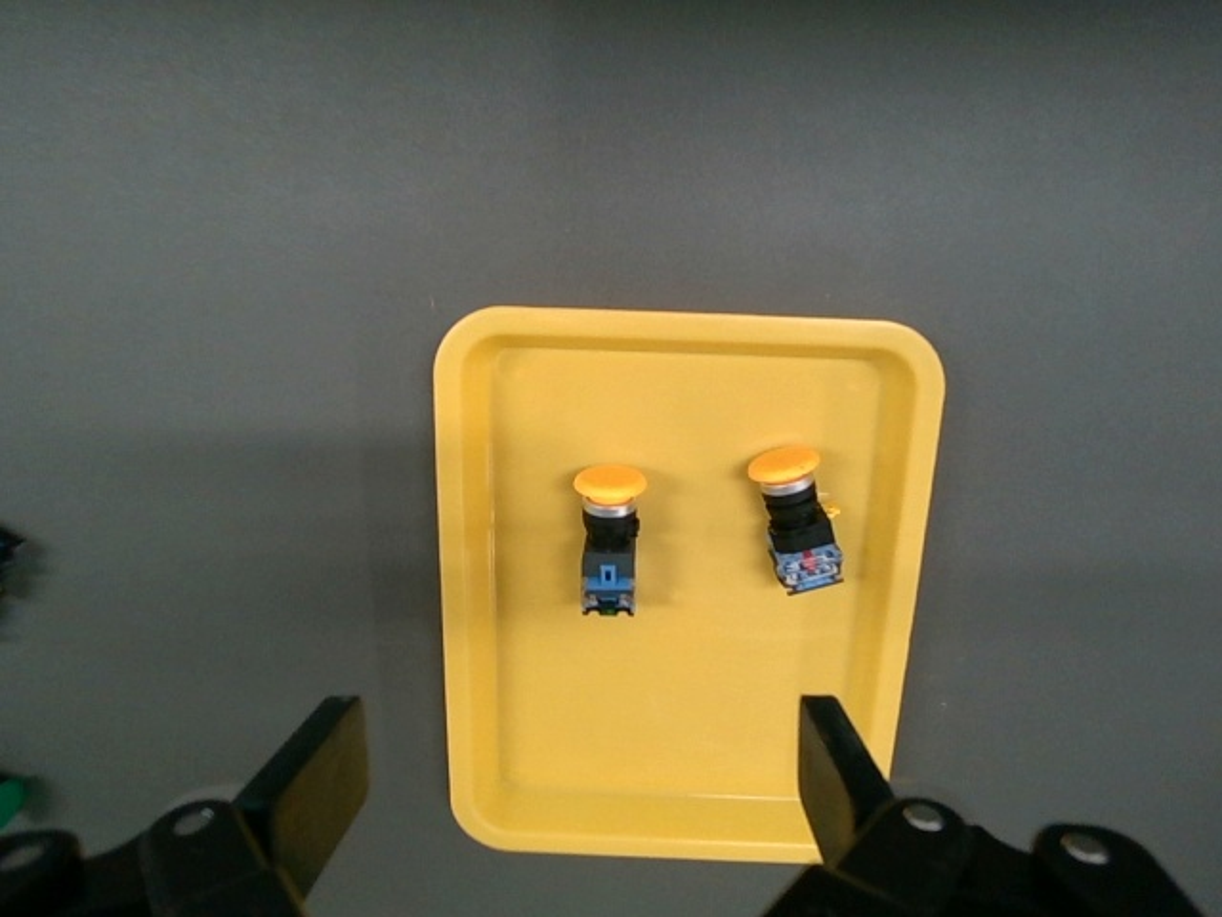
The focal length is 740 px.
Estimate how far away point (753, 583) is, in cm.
44.3
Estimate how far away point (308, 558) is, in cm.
45.0
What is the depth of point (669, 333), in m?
0.380
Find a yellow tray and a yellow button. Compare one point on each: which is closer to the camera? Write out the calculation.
Yellow tray: at (638, 736), depth ≈ 47.2 cm
Yellow button: at (608, 486), depth ≈ 39.4 cm
Compare the depths: 39.4 < 47.2
Answer: yellow button
